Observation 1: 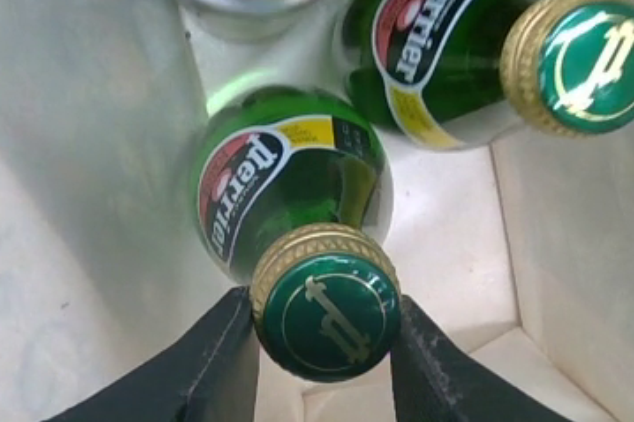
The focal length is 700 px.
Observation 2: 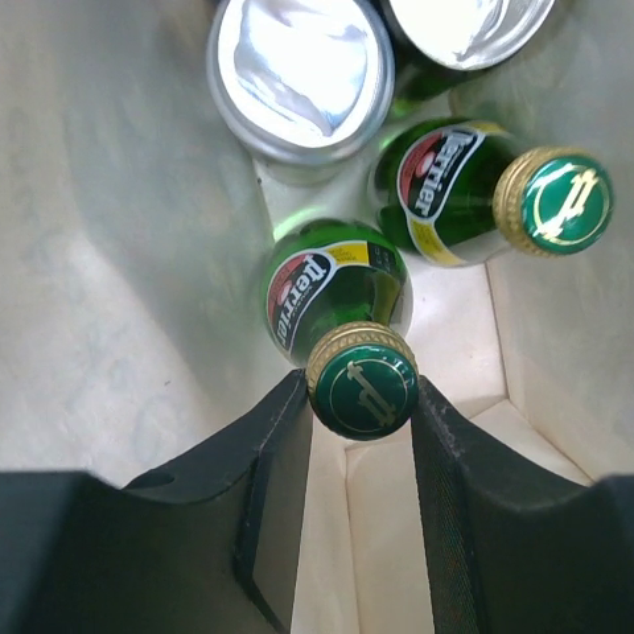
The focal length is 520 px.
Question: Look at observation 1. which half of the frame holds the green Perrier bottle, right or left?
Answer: right

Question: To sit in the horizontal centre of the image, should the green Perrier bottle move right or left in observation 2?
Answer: left

